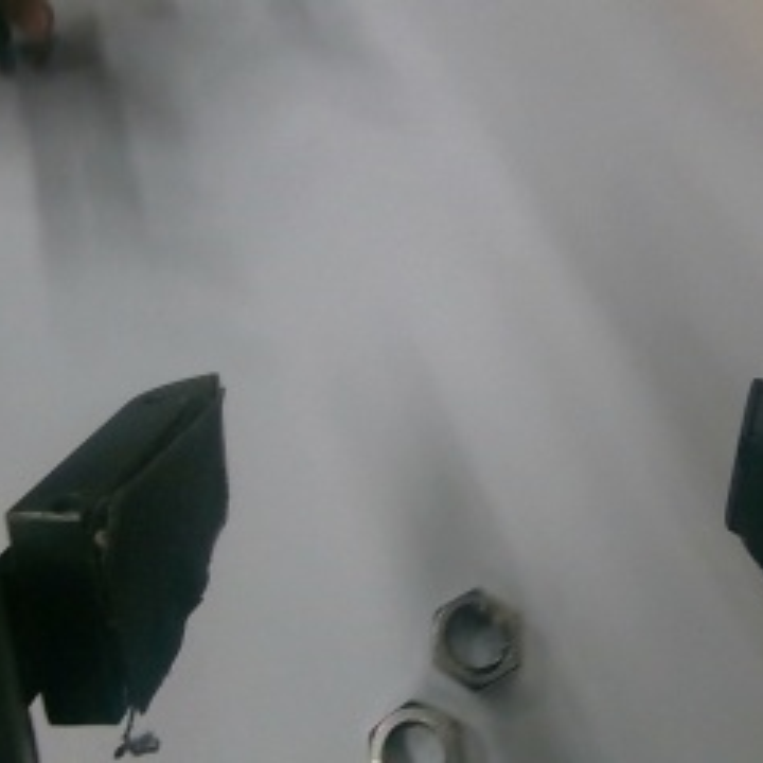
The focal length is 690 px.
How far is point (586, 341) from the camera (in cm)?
20.2
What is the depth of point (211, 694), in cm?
17.4
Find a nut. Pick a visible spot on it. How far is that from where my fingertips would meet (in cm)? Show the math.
Where the fingertips would meet: at (463, 421), depth ~ 11.2 cm
Nut: at (478, 624), depth ~ 16.4 cm
Forward = object depth - fingertip depth = 16.4 - 11.2 = 5.2 cm
Right of the fingertips ~ 0.8 cm
Down from the fingertips ~ 5.2 cm
Distance = sqrt(forward**2 + right**2 + down**2) = sqrt(5.2**2 + 0.8**2 + 5.2**2) = 7.4 cm
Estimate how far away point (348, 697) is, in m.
0.170
